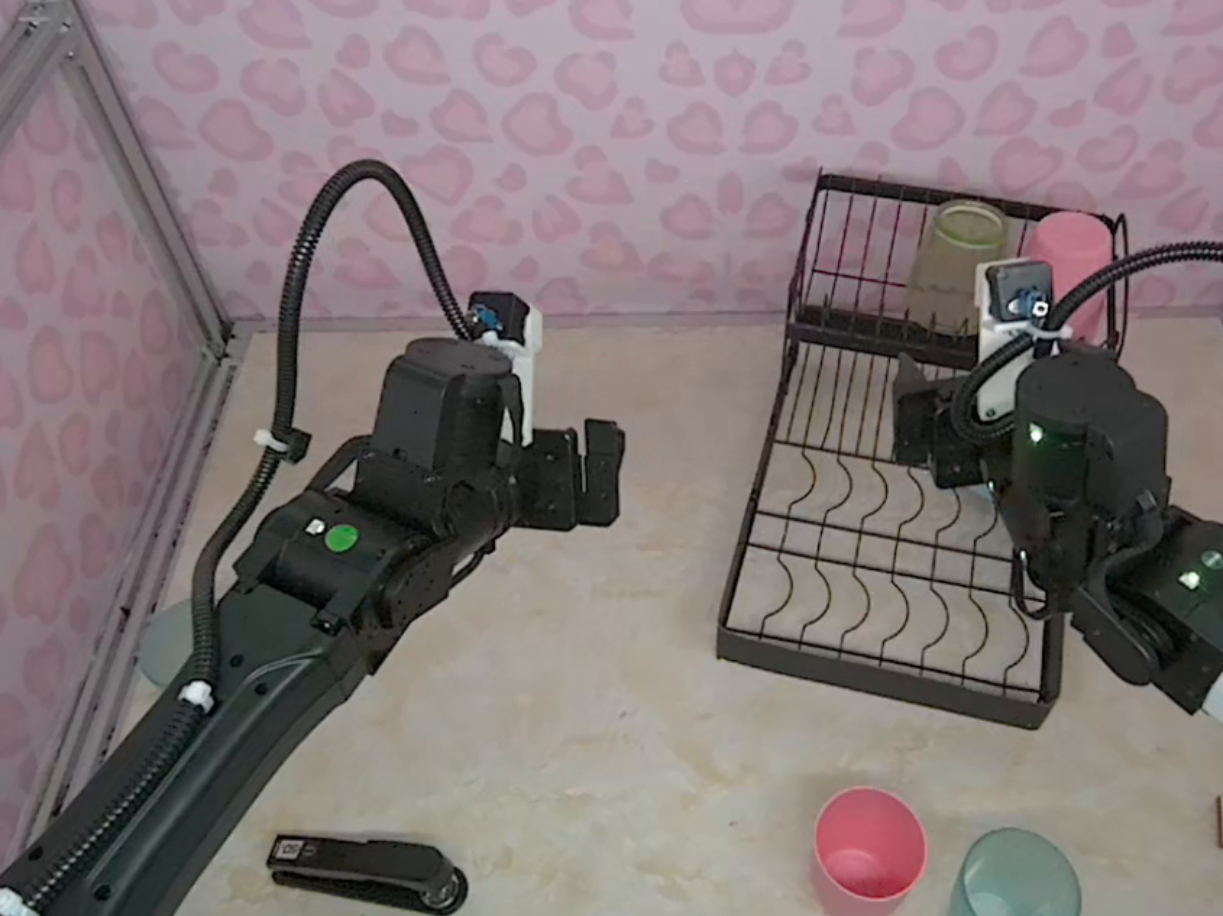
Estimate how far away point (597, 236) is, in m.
1.18
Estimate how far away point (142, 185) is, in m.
1.08
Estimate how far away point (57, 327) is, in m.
0.98
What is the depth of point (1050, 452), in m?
0.53
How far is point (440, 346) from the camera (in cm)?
62.2
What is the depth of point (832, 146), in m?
1.09
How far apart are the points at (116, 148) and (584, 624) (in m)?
0.64
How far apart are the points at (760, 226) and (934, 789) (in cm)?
59.2
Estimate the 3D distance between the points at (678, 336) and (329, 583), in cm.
75.8
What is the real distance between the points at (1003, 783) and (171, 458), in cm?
90.1
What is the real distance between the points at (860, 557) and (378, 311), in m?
0.62
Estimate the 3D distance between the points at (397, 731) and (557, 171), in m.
0.56
